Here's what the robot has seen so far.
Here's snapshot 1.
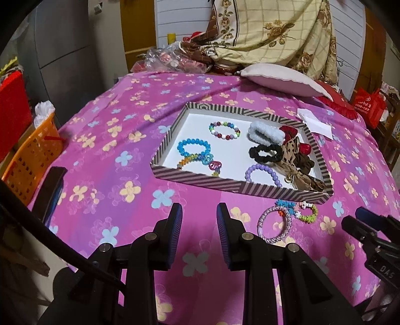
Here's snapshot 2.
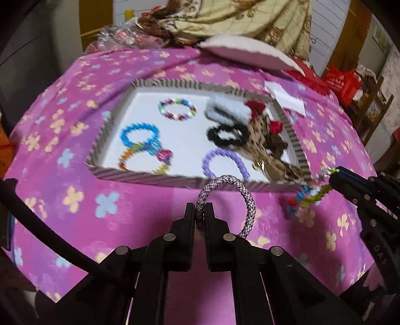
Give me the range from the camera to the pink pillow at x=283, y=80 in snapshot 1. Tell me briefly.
0.452 m or so.
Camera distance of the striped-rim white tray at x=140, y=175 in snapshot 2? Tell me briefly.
About 0.174 m.
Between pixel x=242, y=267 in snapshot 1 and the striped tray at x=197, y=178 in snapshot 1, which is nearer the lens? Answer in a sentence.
Pixel x=242, y=267 in snapshot 1 is closer.
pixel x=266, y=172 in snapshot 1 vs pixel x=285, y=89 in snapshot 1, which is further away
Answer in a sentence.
The more distant is pixel x=285, y=89 in snapshot 1.
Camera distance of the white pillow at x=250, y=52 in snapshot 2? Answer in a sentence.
The depth is 0.398 m.
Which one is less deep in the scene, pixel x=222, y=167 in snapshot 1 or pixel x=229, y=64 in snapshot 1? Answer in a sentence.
Pixel x=222, y=167 in snapshot 1 is closer.
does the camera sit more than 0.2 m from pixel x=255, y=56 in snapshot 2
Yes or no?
Yes
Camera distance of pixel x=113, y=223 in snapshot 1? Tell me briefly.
About 0.210 m from the camera.
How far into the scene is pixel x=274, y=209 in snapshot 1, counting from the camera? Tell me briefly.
Around 0.217 m.
